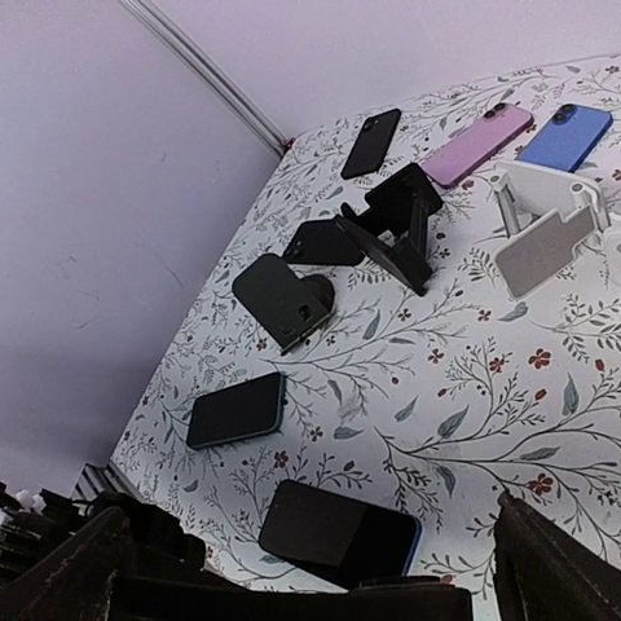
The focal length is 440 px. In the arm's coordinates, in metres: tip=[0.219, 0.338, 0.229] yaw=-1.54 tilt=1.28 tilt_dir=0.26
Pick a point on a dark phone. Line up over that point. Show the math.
Dark phone: at (245, 410)
Going straight down, the gripper lands at: (530, 576)
Offset right in the picture ≈ -0.251 m
Offset up in the picture ≈ 0.221 m
Picture right, in the arm's axes = (cos(yaw), sin(yaw)) = (cos(-1.54), sin(-1.54)) = (0.031, -1.000)
Picture up, in the arm's axes = (-sin(yaw), cos(yaw)) = (1.000, 0.031)
Move = offset right × picture right + offset up × picture up = -0.251 × (0.031, -1.000) + 0.221 × (1.000, 0.031) = (0.213, 0.258) m
Target = tip + move = (0.219, 0.338) + (0.213, 0.258) = (0.432, 0.596) m
Length of the move = √(0.213² + 0.258²) = 0.335 m
Lined up before the move (within 0.02 m)? 0.335 ≥ 0.02, so no
